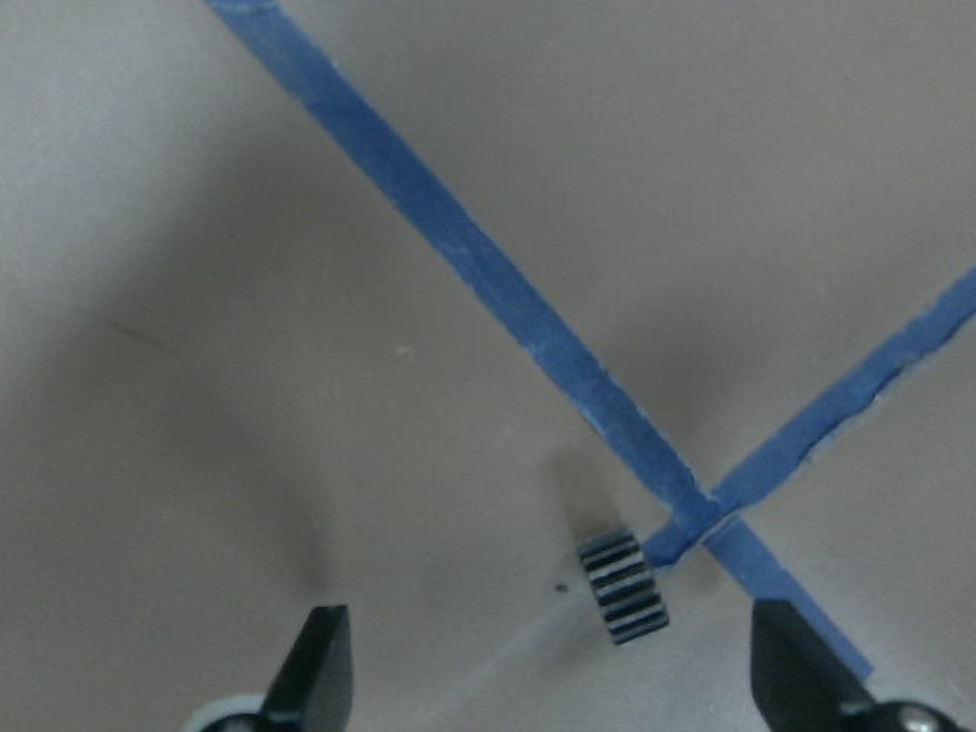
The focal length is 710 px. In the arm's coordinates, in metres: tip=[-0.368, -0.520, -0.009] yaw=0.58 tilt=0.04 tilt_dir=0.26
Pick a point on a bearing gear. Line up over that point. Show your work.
Bearing gear: at (622, 589)
Where the gripper would land: (547, 622)
Gap right in the image ≈ 0.016 m
Gap up in the image ≈ 0.011 m
Image right, in the arm's axes = (cos(yaw), sin(yaw)) = (cos(0.58), sin(0.58)) = (0.836, 0.548)
Image up, in the arm's axes = (-sin(yaw), cos(yaw)) = (-0.548, 0.836)
Move = gap right * image right + gap up * image up = 0.016 * (0.836, 0.548) + 0.011 * (-0.548, 0.836) = (0.007, 0.018) m
Goal = tip + move = (-0.368, -0.520) + (0.007, 0.018) = (-0.361, -0.502) m
Distance to move = sqrt(0.007^2 + 0.018^2) = 0.019 m
Lined up to begin with (within 0.02 m)? 0.019 < 0.02, so yes
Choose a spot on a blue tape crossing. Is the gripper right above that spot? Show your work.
Blue tape crossing: at (703, 516)
Where the gripper would land: (547, 622)
Gap right in the image ≈ 0.034 m
Gap up in the image ≈ 0.025 m
Image right, in the arm's axes = (cos(yaw), sin(yaw)) = (cos(0.58), sin(0.58)) = (0.836, 0.548)
Image up, in the arm's axes = (-sin(yaw), cos(yaw)) = (-0.548, 0.836)
Move = gap right * image right + gap up * image up = 0.034 * (0.836, 0.548) + 0.025 * (-0.548, 0.836) = (0.015, 0.040) m
Goal = tip + move = (-0.368, -0.520) + (0.015, 0.040) = (-0.353, -0.480) m
Distance to move = sqrt(0.015^2 + 0.040^2) = 0.043 m
Lined up (within 0.02 m)? 0.043 >= 0.02, so no
